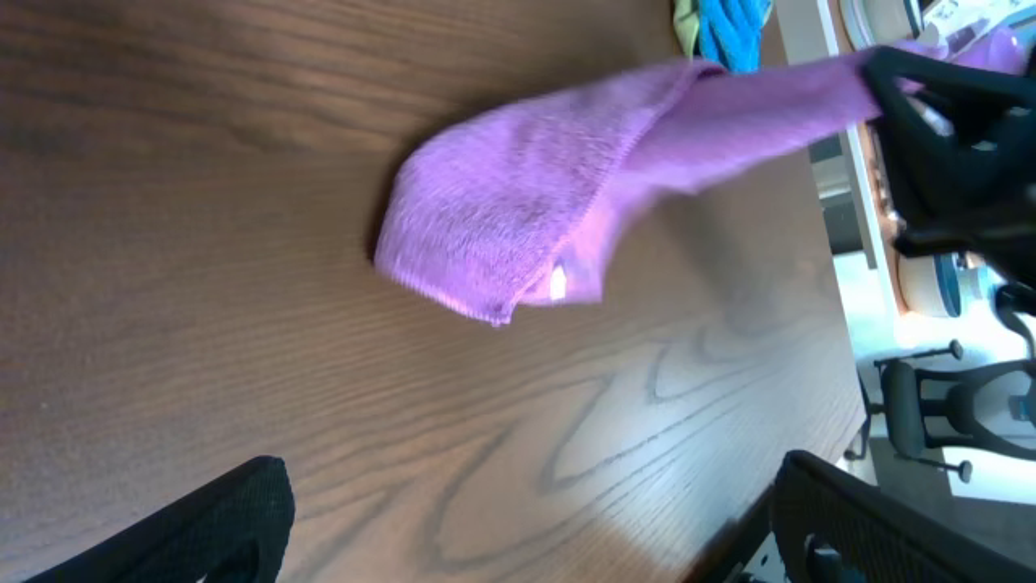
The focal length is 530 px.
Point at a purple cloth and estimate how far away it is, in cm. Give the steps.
Position in the image: (523, 191)
Edges: (375, 251), (876, 114)
Span in pixels = √((876 - 375)² + (251 - 114)²) = 519 px
Actual span ≈ 25.8 cm
Distance from the camera = focal length · actual span / span in pixels = 530 · 25.8 / 519 = 26.3 cm
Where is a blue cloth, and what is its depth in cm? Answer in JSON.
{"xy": [732, 46], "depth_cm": 56.3}
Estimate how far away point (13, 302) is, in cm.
18.6
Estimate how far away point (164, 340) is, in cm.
21.5
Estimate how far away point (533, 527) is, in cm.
33.5
